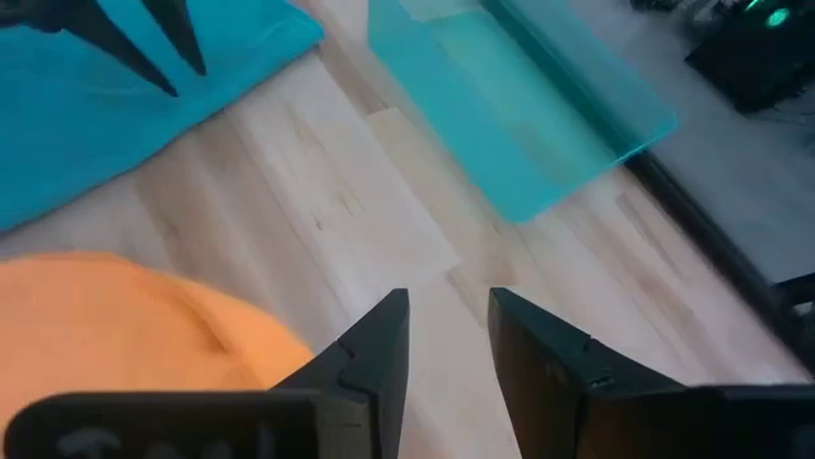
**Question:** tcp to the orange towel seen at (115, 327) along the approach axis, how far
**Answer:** approx. 0.096 m

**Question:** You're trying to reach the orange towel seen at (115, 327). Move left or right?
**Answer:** left

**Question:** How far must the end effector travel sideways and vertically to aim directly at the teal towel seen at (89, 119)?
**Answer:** 0.230 m left; 0.030 m up

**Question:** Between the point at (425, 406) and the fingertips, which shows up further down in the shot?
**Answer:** the point at (425, 406)

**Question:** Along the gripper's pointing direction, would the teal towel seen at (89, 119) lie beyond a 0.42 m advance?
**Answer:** no

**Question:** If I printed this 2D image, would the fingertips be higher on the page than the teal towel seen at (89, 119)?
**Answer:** no

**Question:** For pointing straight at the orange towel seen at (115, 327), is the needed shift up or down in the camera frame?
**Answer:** down

